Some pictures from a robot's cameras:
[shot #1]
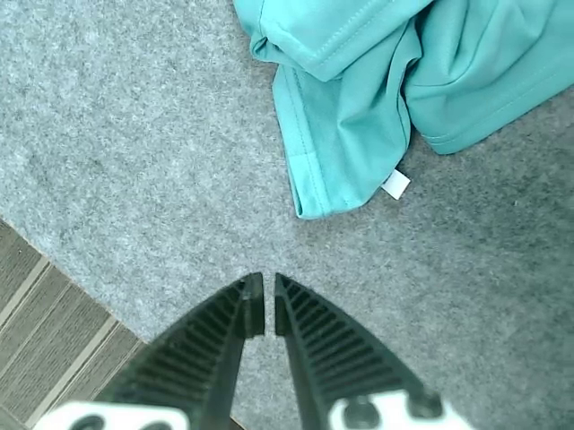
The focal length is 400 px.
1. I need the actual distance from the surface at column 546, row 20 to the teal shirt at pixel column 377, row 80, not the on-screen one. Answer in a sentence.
It's about 0.095 m.
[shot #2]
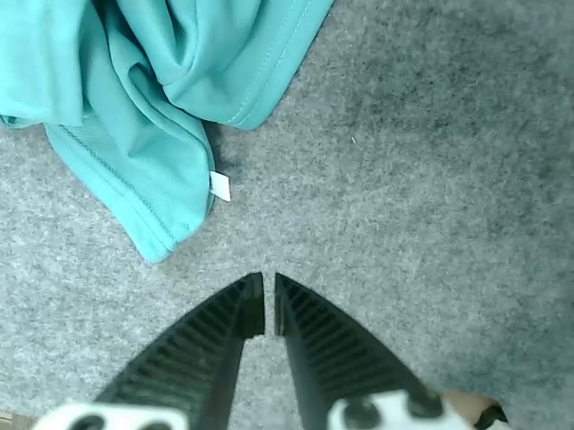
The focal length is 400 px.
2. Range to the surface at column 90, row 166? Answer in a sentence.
It's roughly 0.217 m from the lens.
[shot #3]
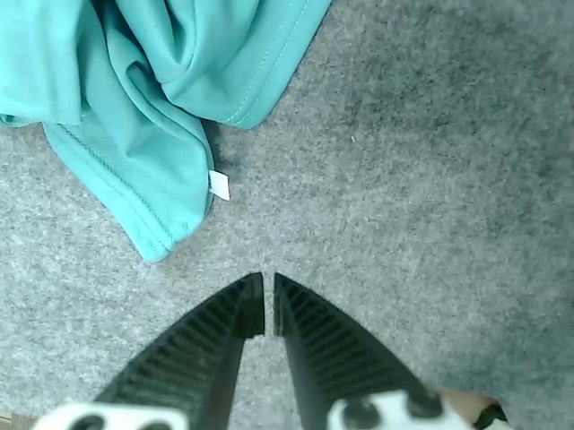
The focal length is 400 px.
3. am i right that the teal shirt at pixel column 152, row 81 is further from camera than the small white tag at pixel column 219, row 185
No.
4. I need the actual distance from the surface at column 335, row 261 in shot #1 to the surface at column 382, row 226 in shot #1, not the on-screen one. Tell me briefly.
Around 0.037 m, point to point.
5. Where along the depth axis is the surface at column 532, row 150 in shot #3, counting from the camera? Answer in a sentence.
I'd say 0.207 m.
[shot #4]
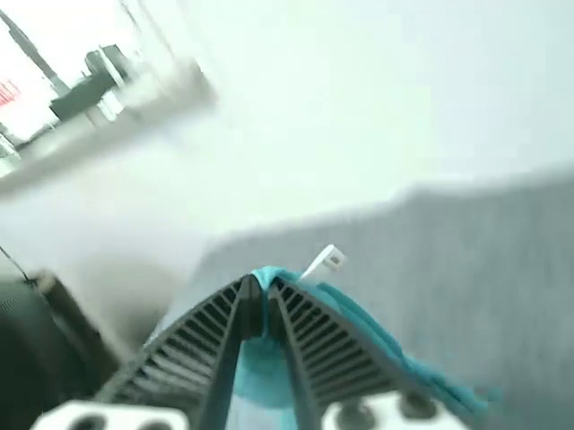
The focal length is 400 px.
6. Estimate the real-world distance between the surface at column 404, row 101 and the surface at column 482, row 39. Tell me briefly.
0.109 m or so.
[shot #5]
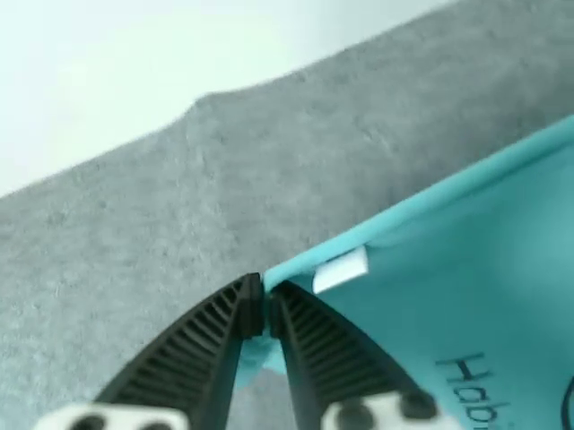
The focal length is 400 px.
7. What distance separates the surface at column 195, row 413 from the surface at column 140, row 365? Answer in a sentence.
That's roughly 0.020 m.
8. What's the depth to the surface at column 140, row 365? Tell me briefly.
Around 0.090 m.
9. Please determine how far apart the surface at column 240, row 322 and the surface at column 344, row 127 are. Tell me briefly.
Roughly 0.202 m in a straight line.
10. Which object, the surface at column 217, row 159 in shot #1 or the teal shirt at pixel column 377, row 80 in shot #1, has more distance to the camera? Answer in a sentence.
My answer is the surface at column 217, row 159 in shot #1.
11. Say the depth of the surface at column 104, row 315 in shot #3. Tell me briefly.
About 0.250 m.
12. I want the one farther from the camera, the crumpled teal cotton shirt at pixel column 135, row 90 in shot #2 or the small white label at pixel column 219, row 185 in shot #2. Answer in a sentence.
The small white label, it's more distant.
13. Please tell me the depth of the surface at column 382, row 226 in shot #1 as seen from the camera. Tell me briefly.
Close to 0.252 m.
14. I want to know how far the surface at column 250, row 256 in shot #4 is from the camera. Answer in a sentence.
I'd say 0.675 m.
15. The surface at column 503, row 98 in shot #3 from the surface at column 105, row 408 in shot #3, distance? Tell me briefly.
Looks like 0.210 m.
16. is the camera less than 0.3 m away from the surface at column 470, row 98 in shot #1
Yes.
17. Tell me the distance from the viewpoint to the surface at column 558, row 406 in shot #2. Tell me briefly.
About 0.247 m from the camera.
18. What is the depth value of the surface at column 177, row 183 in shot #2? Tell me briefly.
About 0.207 m.
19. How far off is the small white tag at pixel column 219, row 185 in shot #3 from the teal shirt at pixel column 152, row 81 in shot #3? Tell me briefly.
Looks like 0.058 m.
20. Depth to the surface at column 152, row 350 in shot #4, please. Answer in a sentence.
I'd say 0.093 m.
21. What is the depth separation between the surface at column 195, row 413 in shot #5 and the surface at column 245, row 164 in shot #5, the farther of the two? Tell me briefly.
by 0.226 m
